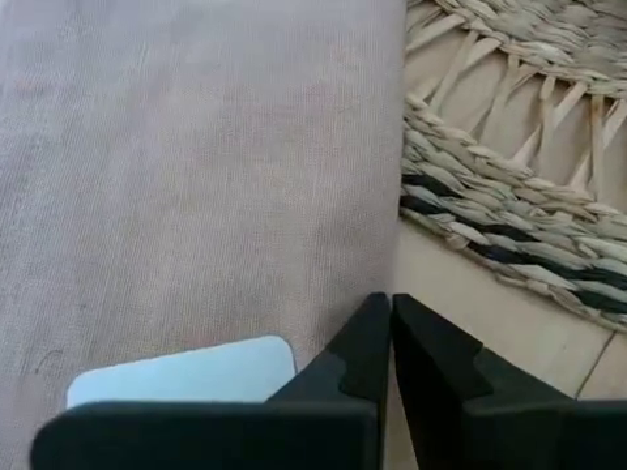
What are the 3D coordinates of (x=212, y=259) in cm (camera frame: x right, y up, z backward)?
(-2.7, -0.7, -11.8)

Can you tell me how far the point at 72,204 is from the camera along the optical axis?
0.411ft

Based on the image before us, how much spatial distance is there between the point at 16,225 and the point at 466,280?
0.125m

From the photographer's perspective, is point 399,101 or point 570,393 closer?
point 570,393

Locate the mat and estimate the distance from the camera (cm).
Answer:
(583, 196), 11.1 cm

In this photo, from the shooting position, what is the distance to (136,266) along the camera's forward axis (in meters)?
0.119

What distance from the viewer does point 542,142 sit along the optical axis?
117 mm

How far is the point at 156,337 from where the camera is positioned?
11.4 cm

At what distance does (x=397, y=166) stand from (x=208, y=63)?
67 mm

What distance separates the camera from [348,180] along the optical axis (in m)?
0.120

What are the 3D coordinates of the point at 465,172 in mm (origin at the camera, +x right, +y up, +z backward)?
(44, 18, -118)

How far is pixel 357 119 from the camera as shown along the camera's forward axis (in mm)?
124

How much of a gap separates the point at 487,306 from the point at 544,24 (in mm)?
92

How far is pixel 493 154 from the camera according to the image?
0.385 feet

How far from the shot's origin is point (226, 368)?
112mm

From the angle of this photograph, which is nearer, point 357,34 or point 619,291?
point 619,291
